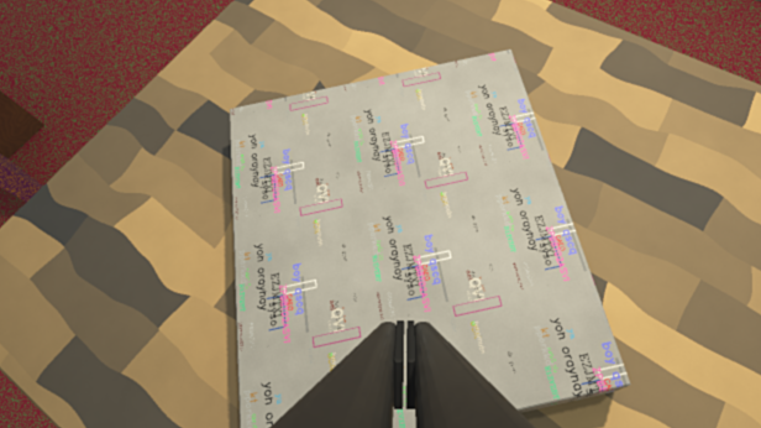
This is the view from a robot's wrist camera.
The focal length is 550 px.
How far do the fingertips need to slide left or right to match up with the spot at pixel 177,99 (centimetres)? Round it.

The lateral offset of the spot at pixel 177,99 from the gripper fingertips is 21 centimetres to the left.

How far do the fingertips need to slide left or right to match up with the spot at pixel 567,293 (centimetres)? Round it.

The lateral offset of the spot at pixel 567,293 from the gripper fingertips is 10 centimetres to the right.

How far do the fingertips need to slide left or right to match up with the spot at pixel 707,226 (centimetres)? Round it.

The lateral offset of the spot at pixel 707,226 from the gripper fingertips is 22 centimetres to the right.

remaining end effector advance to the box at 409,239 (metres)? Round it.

Counting only the direction the gripper points, the box at 409,239 is ahead of the jaw tips by 0.22 metres.

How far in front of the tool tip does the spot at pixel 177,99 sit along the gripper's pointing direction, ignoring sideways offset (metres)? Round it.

Only counting the approach direction, the spot at pixel 177,99 is forward of the fingertip plane by 0.36 metres.

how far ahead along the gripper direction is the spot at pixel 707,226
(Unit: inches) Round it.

For the fingertips to be even with the spot at pixel 707,226, the arm must advance 10 inches.

